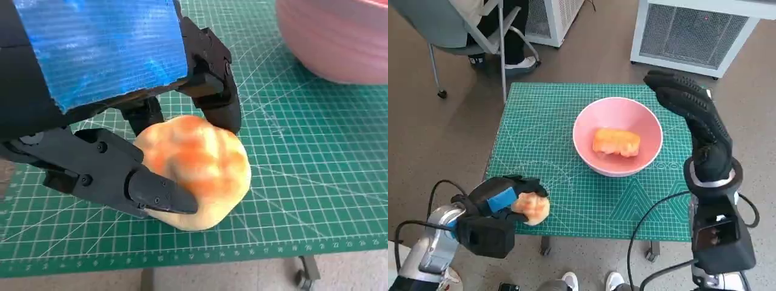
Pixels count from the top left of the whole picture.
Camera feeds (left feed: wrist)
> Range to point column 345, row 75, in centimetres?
20.2
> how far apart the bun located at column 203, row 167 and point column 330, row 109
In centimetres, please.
17.4
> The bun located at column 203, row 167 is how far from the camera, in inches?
5.2
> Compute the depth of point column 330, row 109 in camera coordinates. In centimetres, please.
23.5
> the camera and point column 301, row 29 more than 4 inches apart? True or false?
True
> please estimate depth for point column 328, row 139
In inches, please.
8.3
